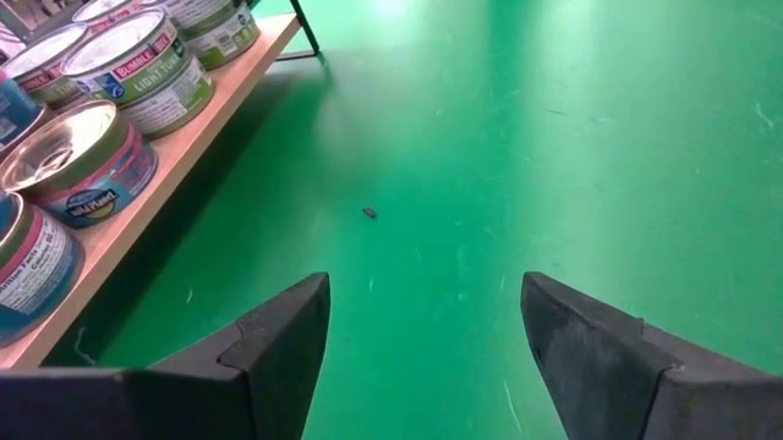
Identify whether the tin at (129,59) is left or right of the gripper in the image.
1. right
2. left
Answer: 2
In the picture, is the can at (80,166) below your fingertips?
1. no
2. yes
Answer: 1
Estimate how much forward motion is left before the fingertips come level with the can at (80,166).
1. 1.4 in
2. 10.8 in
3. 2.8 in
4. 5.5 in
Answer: 4
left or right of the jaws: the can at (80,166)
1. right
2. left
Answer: 2
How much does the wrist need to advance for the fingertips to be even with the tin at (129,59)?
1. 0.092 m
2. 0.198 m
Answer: 2
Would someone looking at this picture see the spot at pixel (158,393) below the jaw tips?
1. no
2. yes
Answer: 2
